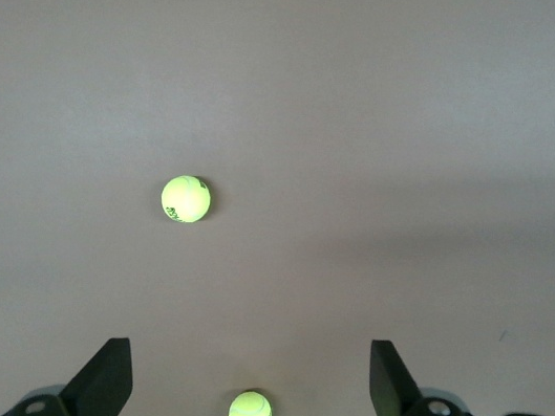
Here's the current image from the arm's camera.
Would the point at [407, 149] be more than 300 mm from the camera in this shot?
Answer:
Yes.
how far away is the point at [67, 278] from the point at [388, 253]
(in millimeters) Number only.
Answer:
508
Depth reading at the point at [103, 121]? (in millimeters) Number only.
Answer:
602
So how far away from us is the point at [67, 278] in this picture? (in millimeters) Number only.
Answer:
640
